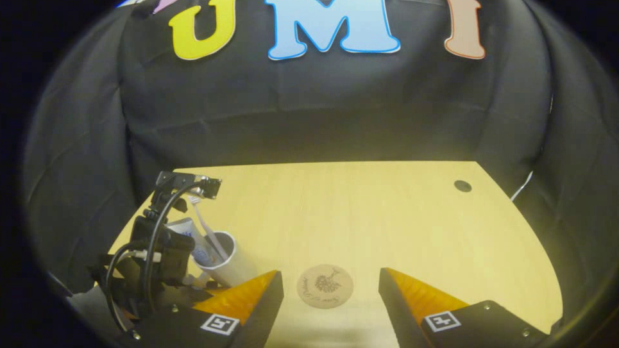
### Locate the pale wood-grain desktop with one point. It may not be in the frame, in which case answer N/A.
(x=367, y=218)

### Quick one: how much further out is pixel (x=407, y=188) than pixel (x=244, y=250) in millimetres?
119 millimetres

### What's the distance from my viewpoint to pixel (x=373, y=57) in millimetres?
444 millimetres

